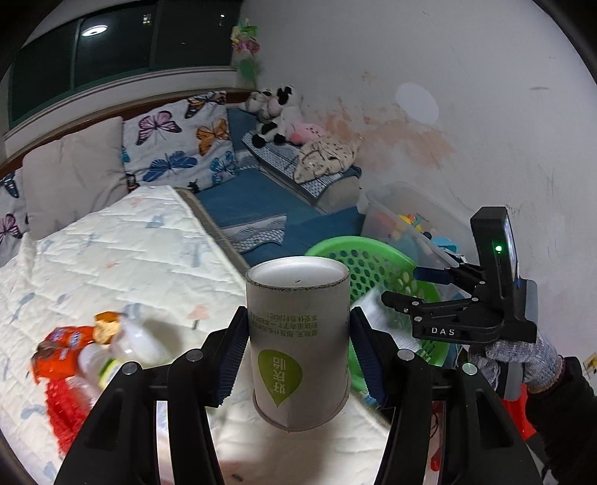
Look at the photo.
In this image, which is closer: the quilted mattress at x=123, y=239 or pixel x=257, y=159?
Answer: quilted mattress at x=123, y=239
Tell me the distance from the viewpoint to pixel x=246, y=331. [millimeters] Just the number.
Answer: 107
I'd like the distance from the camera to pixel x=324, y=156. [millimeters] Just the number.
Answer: 906
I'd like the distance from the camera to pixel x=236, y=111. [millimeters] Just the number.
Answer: 1066
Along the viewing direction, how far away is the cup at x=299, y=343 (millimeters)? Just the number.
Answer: 92
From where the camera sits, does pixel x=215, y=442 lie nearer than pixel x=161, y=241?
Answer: yes
